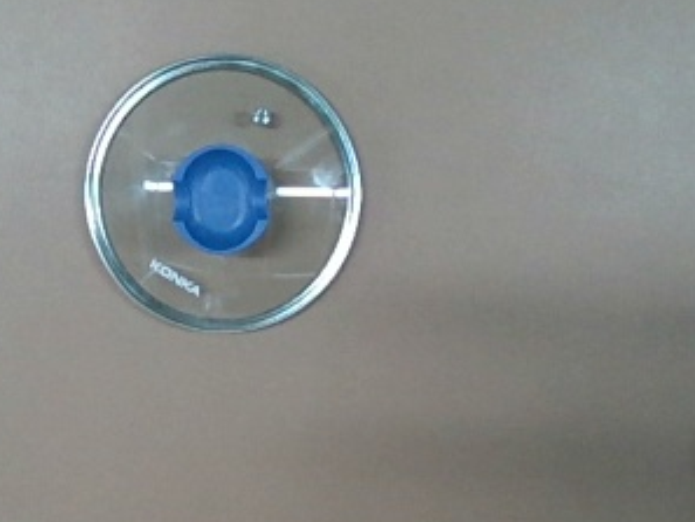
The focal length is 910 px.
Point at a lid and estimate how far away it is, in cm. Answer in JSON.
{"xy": [223, 183], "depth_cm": 51.5}
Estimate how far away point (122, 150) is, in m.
0.568
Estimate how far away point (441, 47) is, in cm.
55.7
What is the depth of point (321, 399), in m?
0.601
